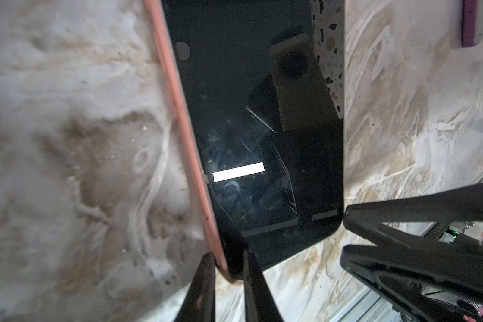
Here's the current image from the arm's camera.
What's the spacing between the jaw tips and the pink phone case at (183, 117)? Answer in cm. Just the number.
7

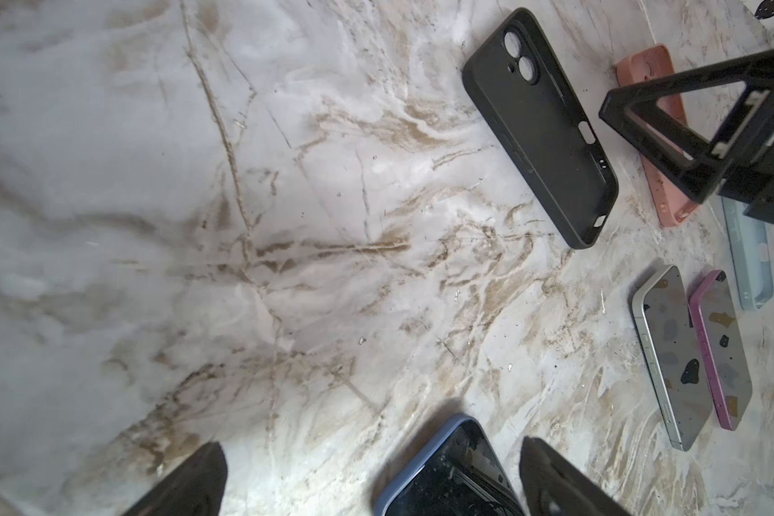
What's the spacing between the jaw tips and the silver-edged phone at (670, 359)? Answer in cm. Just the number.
30

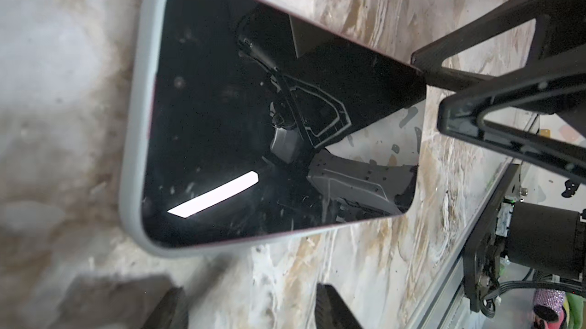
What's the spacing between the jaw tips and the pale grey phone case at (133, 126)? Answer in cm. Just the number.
6

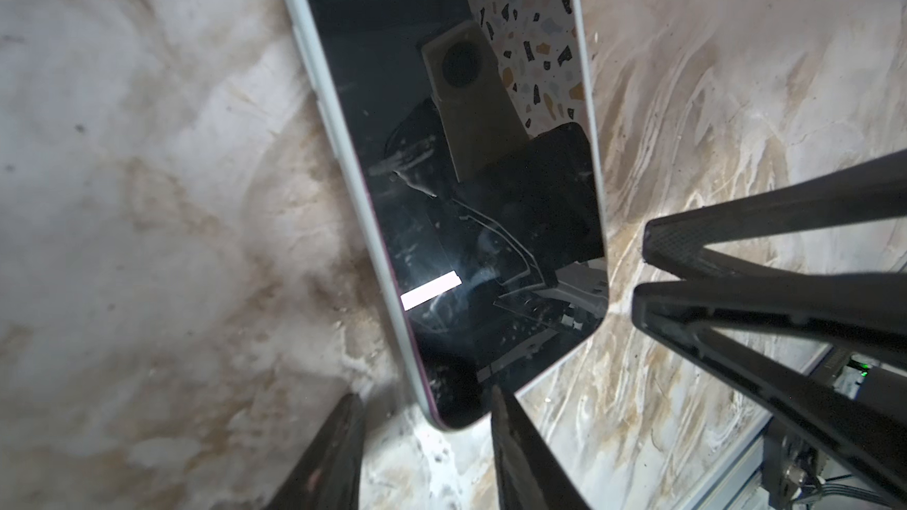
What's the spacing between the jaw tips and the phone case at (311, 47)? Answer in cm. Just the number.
9

